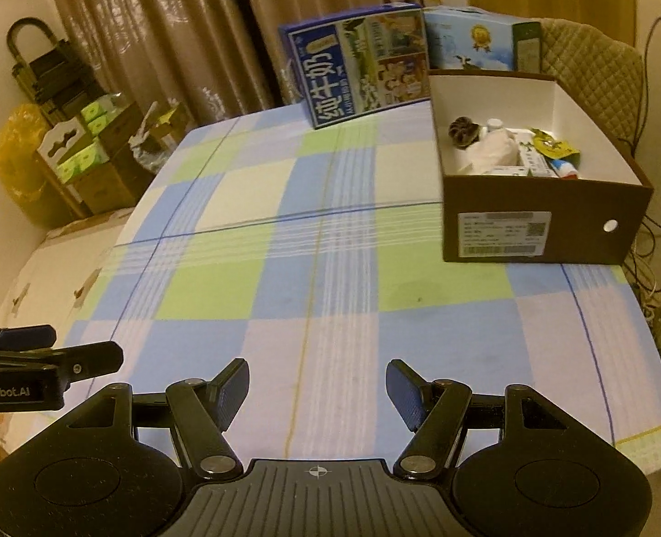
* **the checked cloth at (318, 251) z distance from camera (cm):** 43.7
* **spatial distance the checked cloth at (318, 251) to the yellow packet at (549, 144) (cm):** 41.1
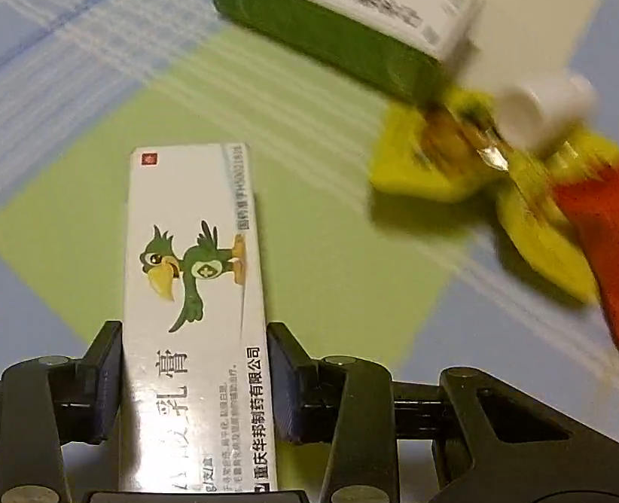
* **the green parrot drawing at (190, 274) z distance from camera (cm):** 14.0
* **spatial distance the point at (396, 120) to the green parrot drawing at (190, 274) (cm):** 11.6
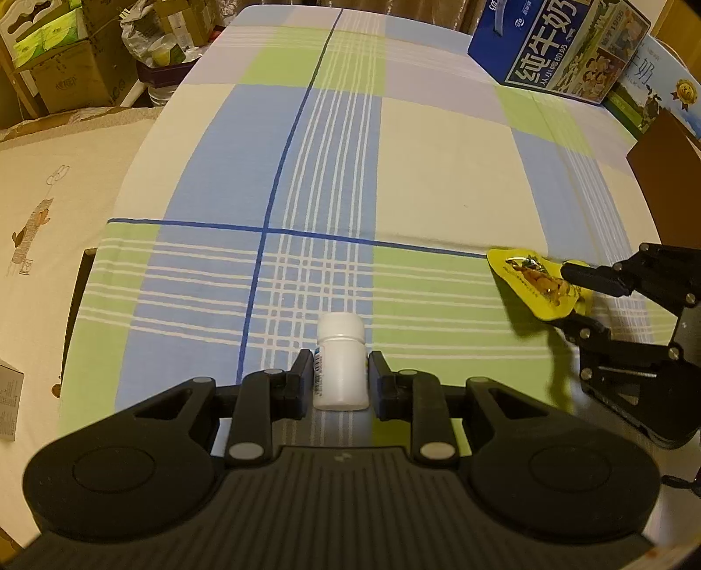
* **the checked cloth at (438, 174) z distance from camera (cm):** 24.9
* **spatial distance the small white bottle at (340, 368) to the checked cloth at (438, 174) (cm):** 18.1
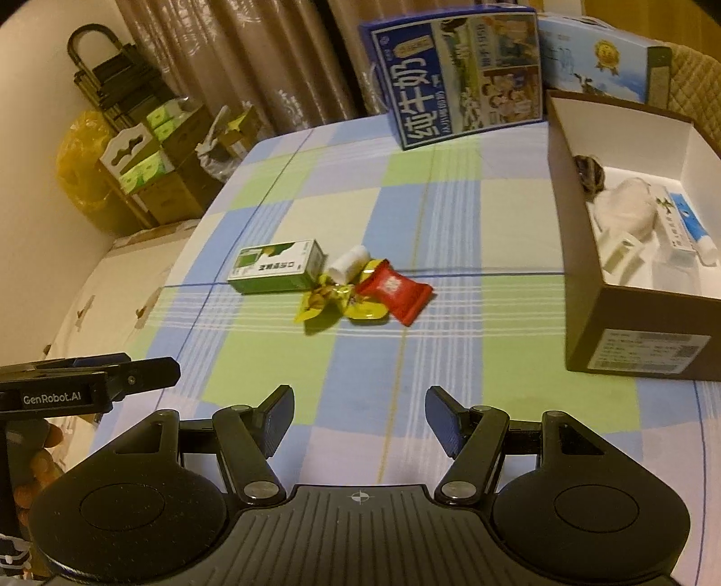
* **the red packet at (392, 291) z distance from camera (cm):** 33.7
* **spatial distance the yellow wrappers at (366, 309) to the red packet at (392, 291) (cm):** 3.4
